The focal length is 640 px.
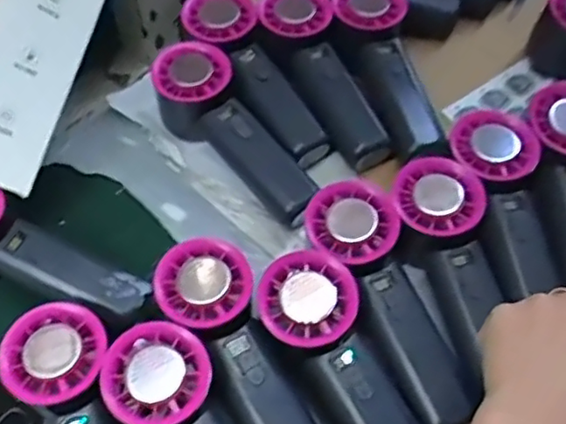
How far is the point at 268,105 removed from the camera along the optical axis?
47.9 centimetres

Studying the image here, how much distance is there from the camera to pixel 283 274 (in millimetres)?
381

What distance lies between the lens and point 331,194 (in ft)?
1.338

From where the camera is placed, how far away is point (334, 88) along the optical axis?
0.483 metres

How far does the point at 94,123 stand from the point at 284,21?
16.9 cm

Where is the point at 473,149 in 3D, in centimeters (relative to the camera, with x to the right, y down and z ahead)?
(12.6, -4.1, 42.9)

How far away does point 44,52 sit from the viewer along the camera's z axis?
1.377 ft

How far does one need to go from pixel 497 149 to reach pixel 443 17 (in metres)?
0.185

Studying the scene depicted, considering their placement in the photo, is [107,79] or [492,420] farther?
[107,79]

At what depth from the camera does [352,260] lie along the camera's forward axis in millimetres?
385

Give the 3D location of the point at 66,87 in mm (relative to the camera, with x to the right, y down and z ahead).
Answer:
(-143, -82, 423)

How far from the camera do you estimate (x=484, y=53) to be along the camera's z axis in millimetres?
594

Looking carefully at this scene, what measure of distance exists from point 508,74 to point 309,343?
31.0 centimetres

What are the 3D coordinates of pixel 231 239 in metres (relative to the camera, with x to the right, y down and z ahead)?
(-0.037, 0.019, 0.455)

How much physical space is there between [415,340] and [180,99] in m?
0.231

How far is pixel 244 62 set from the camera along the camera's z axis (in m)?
0.485

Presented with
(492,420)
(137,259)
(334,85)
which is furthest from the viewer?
(334,85)

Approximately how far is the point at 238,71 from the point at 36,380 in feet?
0.855

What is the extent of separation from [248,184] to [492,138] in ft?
0.556

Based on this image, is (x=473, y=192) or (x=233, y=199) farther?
(x=233, y=199)

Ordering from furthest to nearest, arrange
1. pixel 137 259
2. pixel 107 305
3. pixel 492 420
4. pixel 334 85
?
pixel 334 85 → pixel 137 259 → pixel 107 305 → pixel 492 420

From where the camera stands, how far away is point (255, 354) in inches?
14.33

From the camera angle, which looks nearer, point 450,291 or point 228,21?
point 450,291
